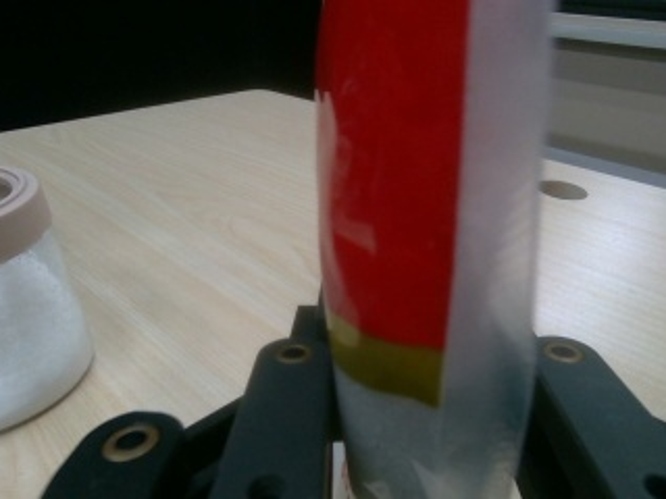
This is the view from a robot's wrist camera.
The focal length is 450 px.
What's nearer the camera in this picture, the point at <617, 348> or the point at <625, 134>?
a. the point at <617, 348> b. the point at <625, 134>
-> a.
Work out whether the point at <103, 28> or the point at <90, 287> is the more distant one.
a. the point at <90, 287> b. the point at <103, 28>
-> b.
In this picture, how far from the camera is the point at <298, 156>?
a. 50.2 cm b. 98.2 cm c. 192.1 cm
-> a.
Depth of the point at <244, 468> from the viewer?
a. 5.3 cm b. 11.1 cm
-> a.
